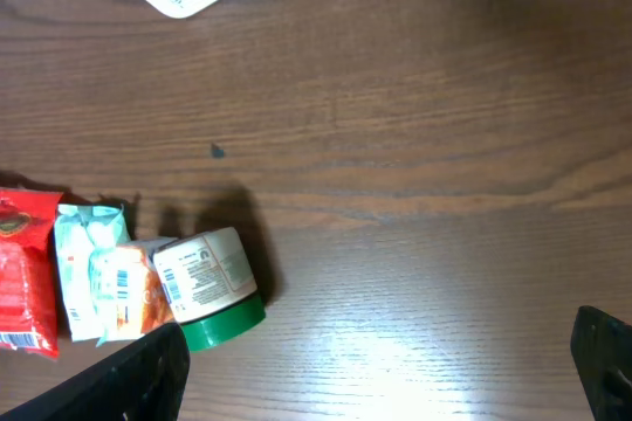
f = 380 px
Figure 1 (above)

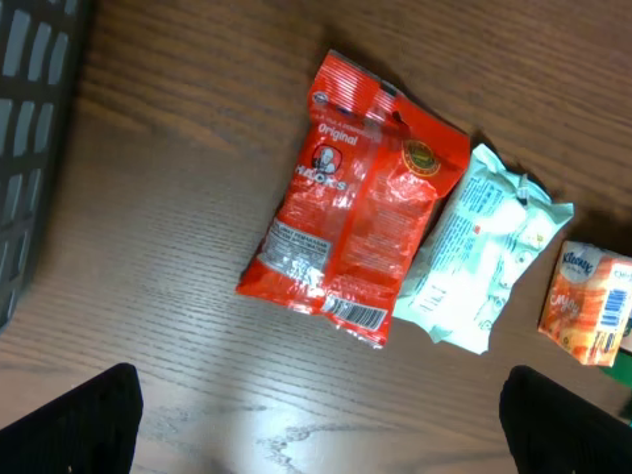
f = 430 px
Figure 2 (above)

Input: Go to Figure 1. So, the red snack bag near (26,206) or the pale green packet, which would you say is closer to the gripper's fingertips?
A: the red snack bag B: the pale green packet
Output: B
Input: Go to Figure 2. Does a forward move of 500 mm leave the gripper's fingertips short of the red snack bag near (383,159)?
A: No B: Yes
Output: A
